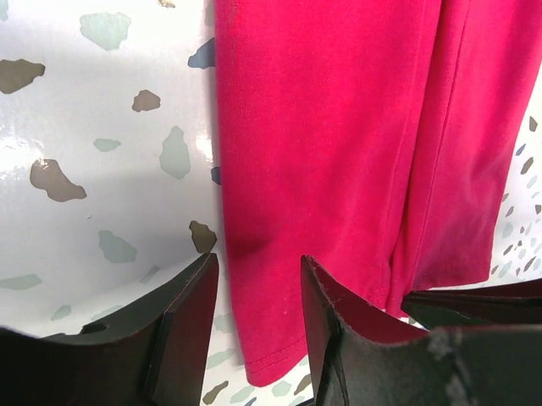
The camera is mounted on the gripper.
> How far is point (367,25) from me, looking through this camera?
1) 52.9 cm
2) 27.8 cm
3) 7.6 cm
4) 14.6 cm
4
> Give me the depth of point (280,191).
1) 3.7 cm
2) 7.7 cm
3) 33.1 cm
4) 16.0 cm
4
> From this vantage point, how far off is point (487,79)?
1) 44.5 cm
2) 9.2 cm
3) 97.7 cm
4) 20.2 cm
4
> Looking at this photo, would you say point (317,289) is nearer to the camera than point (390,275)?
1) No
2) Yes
2
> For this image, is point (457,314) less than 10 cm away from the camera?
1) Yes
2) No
2
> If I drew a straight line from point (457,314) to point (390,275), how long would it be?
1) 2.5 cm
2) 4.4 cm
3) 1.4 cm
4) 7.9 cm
2
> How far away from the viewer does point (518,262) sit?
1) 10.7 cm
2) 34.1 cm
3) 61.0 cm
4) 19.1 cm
2
